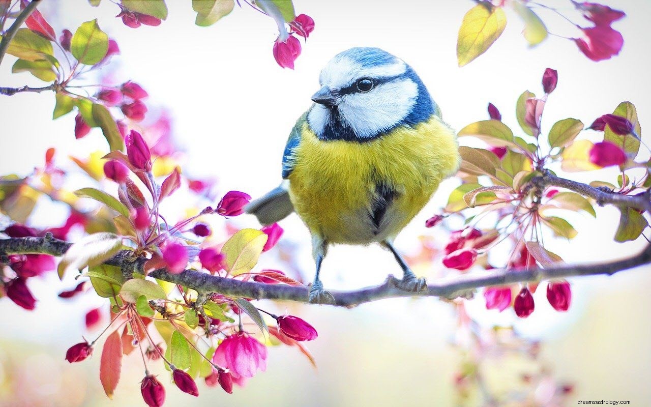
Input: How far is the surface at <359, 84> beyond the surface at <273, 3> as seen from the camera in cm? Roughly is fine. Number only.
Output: 8
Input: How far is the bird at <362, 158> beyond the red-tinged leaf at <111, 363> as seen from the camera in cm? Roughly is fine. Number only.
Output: 5
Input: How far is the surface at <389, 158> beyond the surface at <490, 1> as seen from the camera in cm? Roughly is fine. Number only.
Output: 4
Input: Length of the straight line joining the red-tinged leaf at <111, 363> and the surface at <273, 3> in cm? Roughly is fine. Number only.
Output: 10
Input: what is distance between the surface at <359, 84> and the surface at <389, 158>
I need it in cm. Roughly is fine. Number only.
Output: 3
